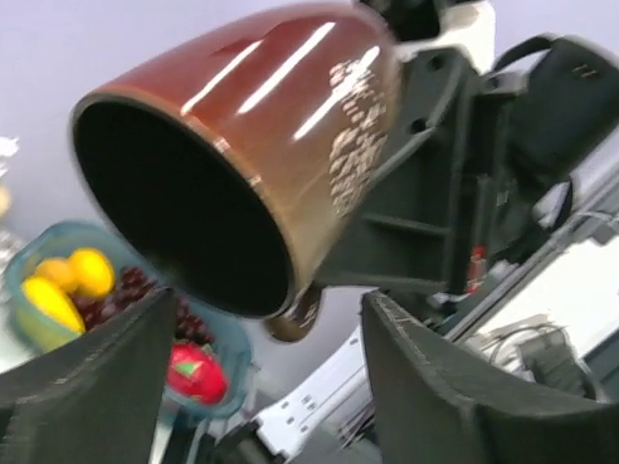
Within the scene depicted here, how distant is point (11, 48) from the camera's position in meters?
0.70

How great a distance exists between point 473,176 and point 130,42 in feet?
2.10

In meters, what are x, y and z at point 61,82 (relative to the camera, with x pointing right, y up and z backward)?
(-0.372, 0.224, -0.719)

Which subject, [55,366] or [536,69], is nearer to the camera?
[55,366]

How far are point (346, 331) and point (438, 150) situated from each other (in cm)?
71.6

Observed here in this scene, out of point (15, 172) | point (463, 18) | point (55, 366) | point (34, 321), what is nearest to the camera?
point (55, 366)

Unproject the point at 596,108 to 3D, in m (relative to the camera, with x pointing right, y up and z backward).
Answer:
(0.144, 0.062, -0.252)

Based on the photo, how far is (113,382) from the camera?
0.10m

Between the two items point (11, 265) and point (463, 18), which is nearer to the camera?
point (463, 18)

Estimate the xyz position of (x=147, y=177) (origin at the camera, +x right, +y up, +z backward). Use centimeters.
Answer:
(-4.5, 1.5, -13.6)

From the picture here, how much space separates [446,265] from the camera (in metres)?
0.20

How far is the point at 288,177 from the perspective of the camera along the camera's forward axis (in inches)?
3.86

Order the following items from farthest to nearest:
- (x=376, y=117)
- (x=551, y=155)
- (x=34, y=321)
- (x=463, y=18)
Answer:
(x=34, y=321), (x=551, y=155), (x=463, y=18), (x=376, y=117)

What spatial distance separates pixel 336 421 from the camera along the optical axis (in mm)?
942

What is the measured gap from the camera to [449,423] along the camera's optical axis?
0.07 meters

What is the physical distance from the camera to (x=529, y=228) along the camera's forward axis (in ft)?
1.02

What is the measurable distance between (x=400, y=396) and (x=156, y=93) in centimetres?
7.6

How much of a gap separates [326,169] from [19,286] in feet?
1.99

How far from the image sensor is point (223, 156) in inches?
3.52

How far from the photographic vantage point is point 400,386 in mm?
99

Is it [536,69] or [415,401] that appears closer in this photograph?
[415,401]

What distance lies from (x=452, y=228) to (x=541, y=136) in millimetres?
97

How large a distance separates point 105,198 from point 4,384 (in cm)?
6.2
